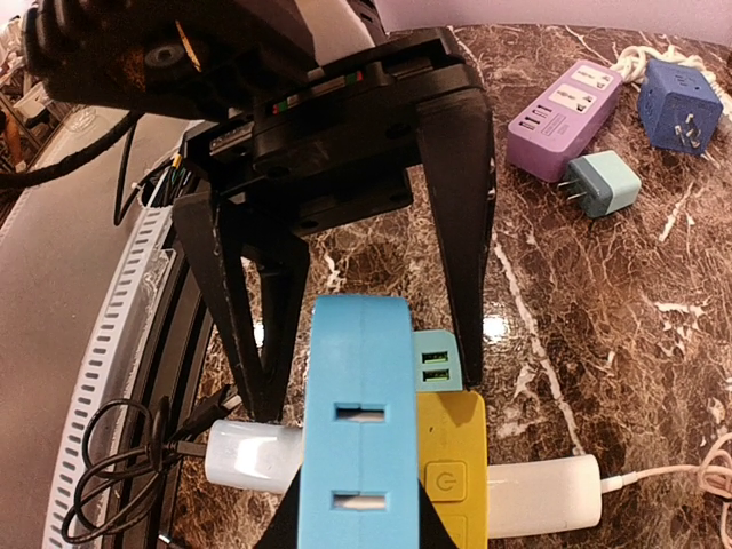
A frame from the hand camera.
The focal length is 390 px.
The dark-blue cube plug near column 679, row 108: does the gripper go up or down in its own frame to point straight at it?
up
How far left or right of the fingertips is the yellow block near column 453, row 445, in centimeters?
2.8 centimeters to the right
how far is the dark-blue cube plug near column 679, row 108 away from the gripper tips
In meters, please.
0.349 meters
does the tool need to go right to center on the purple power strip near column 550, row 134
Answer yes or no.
yes
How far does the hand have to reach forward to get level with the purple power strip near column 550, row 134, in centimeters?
20.9 centimeters
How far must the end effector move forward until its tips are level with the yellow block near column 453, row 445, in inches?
0.5 inches
